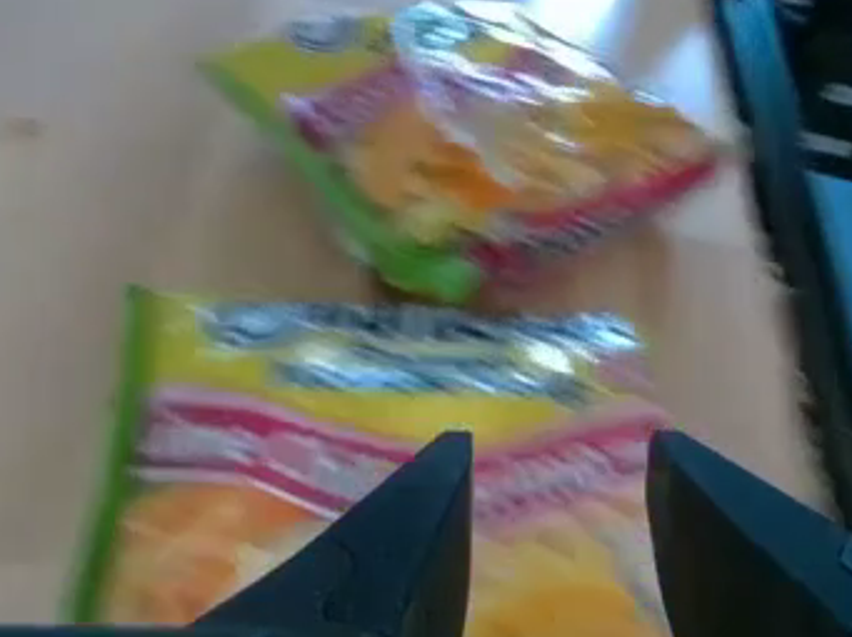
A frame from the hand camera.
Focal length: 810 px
the lime chili shrimp packet at 483,153 observed depth - 8.7 inches
the lime chili shrimp packet at 483,153 alignment move from the gripper axis - left: 0.4 inches, up: 0.9 inches
